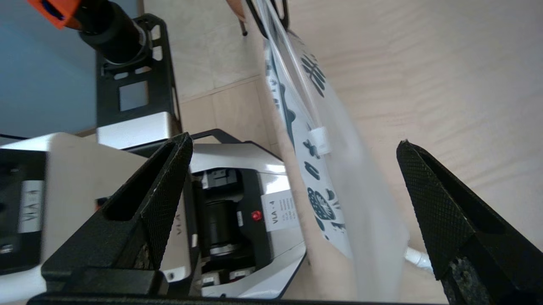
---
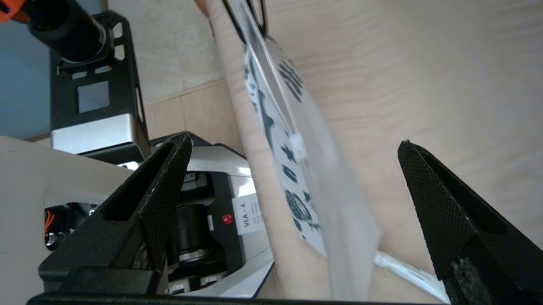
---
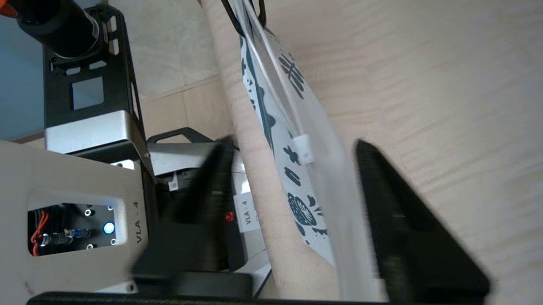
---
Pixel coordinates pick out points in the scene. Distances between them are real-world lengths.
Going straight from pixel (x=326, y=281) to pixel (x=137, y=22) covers 147.9cm.
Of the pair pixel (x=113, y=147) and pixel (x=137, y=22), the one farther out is pixel (x=137, y=22).
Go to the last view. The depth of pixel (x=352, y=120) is 23.7cm.
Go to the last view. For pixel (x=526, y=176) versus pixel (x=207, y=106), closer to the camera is pixel (x=526, y=176).
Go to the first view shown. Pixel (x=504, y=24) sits 24.9cm from the camera.
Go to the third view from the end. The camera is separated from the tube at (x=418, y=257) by 21.9cm.
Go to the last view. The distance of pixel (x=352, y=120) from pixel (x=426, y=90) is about 6.8cm.
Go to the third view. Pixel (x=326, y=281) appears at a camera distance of 21.1cm.
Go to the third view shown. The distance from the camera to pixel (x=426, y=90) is 23.4cm.
